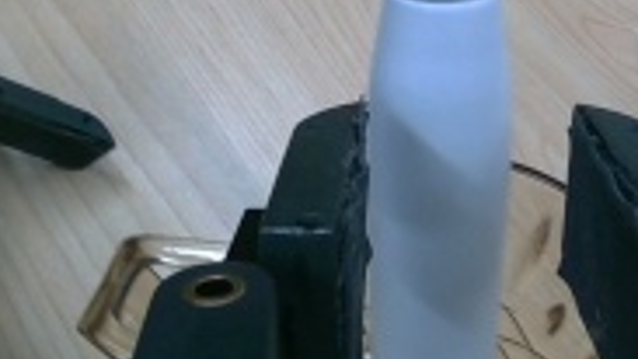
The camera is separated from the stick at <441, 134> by 88 mm.
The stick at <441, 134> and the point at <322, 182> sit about 16 mm from each other.
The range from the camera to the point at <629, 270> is 78 mm.
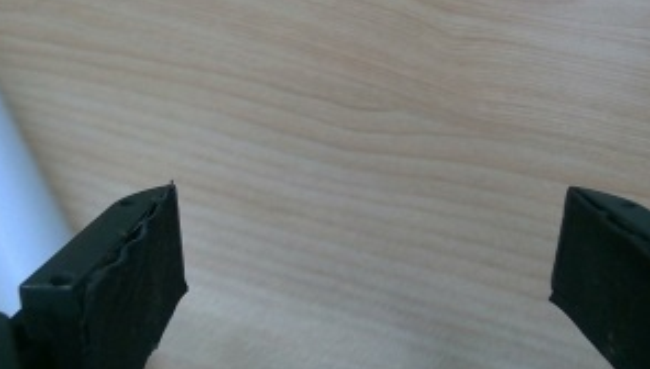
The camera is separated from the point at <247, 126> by 169 mm.
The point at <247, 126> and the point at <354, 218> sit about 51 mm from each other.
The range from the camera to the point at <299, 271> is 142 mm.
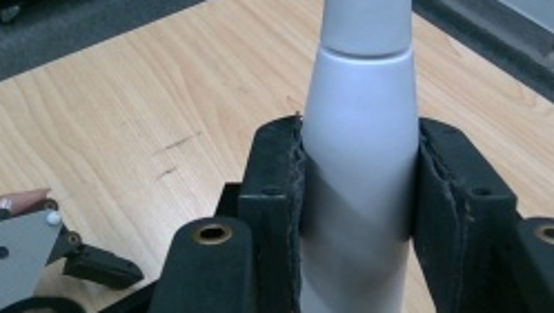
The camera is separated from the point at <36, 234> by 203 mm.
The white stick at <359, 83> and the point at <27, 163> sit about 345 mm from each other.
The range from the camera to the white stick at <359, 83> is 84 mm.
